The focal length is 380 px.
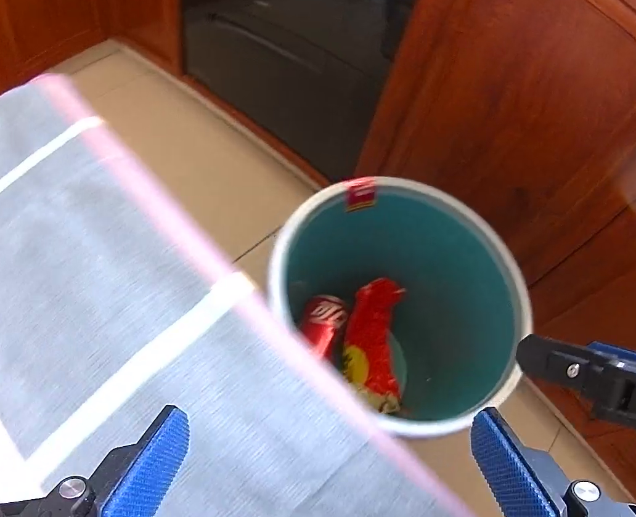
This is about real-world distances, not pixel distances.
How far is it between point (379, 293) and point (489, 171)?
0.806 feet

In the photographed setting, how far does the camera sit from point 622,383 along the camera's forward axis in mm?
94

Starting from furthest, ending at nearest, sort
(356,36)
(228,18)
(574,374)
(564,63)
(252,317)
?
(228,18) > (356,36) > (564,63) > (252,317) > (574,374)

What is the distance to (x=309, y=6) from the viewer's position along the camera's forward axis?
52.7 cm

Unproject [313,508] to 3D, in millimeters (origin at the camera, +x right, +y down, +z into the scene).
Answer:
(-3, 122, 156)

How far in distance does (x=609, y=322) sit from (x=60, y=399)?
659 millimetres

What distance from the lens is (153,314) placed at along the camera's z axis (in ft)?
0.644

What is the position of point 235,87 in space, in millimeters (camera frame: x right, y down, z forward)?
(-193, -409, 818)

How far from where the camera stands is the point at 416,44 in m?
0.448

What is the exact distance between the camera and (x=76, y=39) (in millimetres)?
959

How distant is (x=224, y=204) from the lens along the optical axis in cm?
85.1

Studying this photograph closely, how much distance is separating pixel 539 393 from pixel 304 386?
72.0cm

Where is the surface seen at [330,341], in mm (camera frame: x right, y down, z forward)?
(14, 97, 437)

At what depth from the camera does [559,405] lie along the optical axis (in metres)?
0.625

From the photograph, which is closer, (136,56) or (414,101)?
(414,101)

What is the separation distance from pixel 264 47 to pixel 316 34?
15.1cm

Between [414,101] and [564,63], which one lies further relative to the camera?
[414,101]

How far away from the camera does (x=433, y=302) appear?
0.445 m

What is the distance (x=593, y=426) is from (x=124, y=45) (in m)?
1.727

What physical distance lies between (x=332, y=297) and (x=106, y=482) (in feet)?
1.343

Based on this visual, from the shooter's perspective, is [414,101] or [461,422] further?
[414,101]

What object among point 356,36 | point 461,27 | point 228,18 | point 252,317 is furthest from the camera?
point 228,18

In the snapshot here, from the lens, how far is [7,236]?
204 mm
